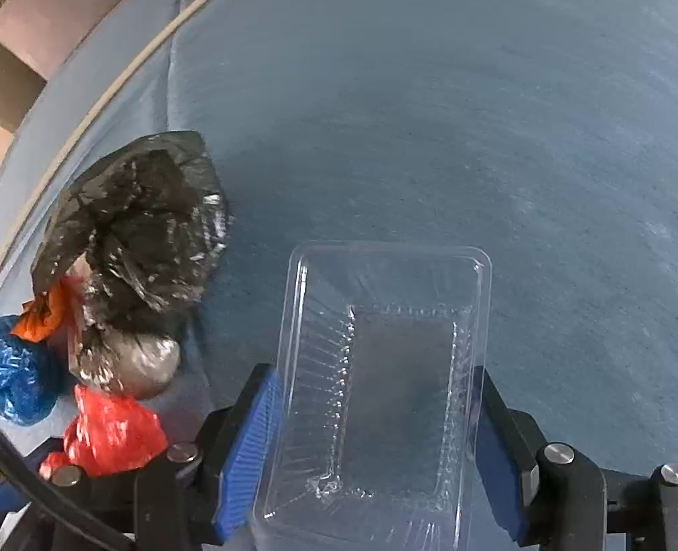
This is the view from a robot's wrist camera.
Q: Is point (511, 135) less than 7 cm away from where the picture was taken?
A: no
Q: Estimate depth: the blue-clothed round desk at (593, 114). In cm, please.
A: 13.7 cm
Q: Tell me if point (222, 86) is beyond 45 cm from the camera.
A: no
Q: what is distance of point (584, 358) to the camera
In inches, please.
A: 4.5 in
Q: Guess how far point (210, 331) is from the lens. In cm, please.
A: 17.7 cm
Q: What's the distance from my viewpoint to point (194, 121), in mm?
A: 236 mm
